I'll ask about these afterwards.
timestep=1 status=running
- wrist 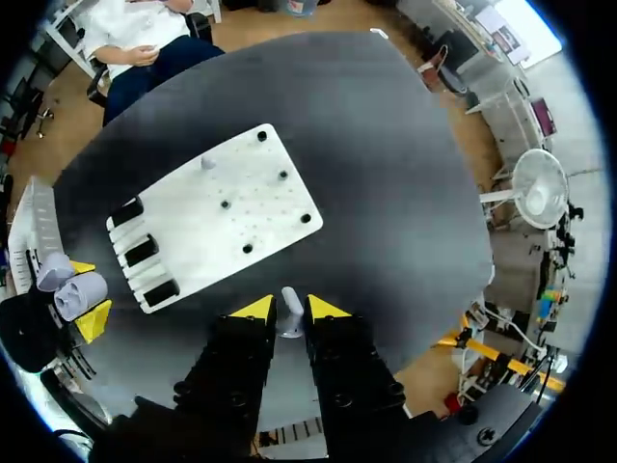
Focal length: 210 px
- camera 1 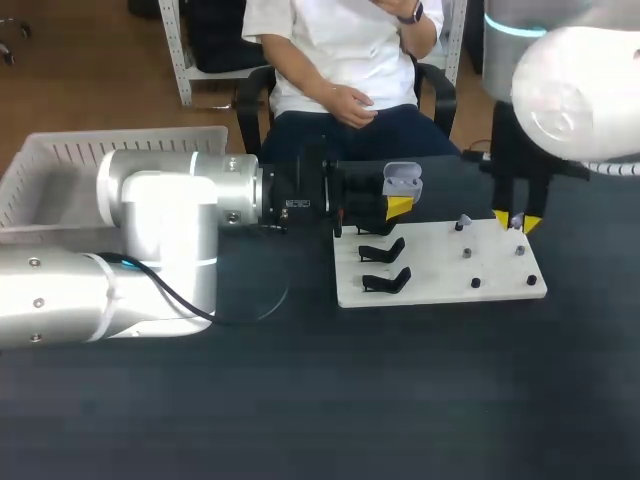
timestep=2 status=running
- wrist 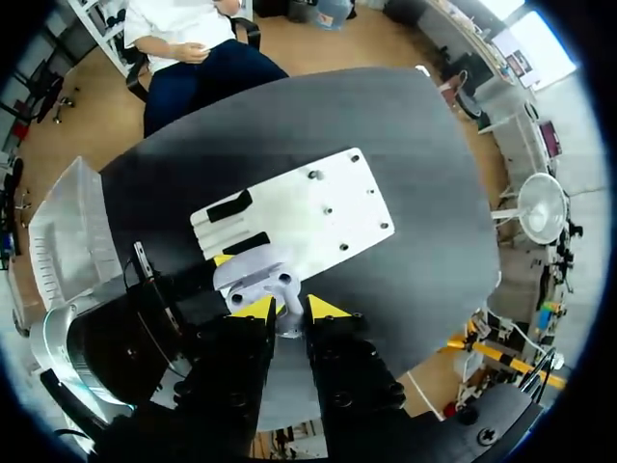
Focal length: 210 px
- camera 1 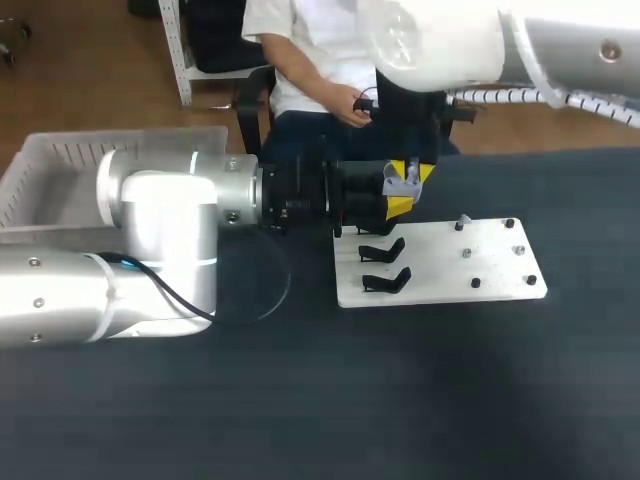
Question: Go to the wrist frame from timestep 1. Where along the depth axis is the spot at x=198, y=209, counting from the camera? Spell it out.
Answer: two hundred thirty-eight millimetres

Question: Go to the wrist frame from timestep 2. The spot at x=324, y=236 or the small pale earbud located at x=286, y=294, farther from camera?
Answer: the spot at x=324, y=236

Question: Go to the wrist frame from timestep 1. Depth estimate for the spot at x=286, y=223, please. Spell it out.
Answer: two hundred fifty-four millimetres

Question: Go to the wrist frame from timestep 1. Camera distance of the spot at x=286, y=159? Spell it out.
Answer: two hundred fifty-six millimetres

